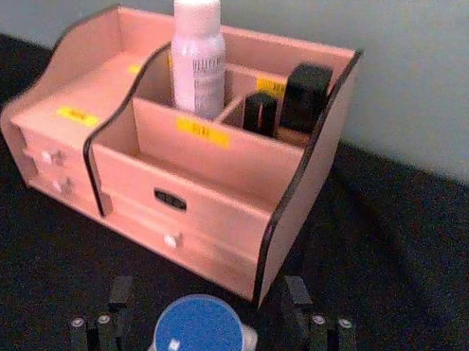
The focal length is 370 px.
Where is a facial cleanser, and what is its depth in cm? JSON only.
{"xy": [199, 47], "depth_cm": 28.5}
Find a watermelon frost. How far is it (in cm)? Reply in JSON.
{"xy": [305, 93], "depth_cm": 26.2}
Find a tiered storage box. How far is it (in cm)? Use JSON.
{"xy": [174, 179], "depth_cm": 27.4}
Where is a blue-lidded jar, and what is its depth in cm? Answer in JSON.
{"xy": [199, 331], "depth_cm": 22.1}
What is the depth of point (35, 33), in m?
0.701
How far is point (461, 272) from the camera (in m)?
0.307
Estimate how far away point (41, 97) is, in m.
0.381
